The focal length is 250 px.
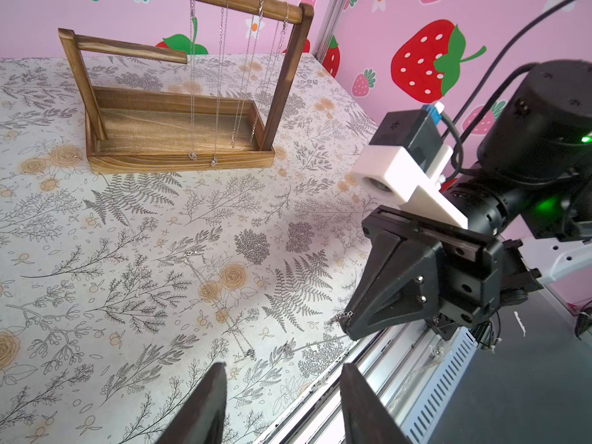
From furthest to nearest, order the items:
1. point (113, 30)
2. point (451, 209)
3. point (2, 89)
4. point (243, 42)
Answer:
1. point (243, 42)
2. point (113, 30)
3. point (2, 89)
4. point (451, 209)

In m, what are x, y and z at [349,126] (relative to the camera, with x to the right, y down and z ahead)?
(0.140, -0.235, 0.668)

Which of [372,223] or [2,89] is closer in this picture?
[372,223]

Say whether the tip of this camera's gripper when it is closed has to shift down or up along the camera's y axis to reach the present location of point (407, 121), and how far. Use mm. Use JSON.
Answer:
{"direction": "up", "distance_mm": 111}

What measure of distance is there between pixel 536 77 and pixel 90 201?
50.0cm

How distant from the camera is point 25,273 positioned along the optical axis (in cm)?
28.7

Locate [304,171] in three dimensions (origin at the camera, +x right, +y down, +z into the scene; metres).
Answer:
(0.016, -0.098, 0.525)

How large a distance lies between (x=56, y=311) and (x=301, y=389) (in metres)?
0.312

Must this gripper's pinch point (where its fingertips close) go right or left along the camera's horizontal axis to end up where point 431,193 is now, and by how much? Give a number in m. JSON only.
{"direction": "right", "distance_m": 0.087}

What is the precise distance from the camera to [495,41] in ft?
1.853

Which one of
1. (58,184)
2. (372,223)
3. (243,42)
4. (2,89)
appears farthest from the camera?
(243,42)

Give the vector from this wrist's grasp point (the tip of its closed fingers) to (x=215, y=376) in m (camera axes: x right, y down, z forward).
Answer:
(-0.025, -0.005, -0.012)

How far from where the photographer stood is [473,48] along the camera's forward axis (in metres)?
0.593

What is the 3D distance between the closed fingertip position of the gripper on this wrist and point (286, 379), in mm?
270

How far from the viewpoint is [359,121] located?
2.290 feet

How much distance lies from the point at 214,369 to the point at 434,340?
1.481 feet

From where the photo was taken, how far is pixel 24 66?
0.435 metres

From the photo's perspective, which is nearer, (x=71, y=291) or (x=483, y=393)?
(x=71, y=291)

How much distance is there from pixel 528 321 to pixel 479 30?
23.51 inches

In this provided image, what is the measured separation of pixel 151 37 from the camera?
0.555 m

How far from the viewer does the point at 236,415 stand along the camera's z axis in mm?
286

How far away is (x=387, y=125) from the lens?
16.7cm

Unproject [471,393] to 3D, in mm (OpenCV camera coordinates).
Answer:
(282, 258, 397)

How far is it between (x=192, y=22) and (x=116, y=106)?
283mm

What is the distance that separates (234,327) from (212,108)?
1.341ft

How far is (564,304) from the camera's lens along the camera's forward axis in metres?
0.588

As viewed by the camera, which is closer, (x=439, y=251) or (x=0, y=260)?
(x=439, y=251)
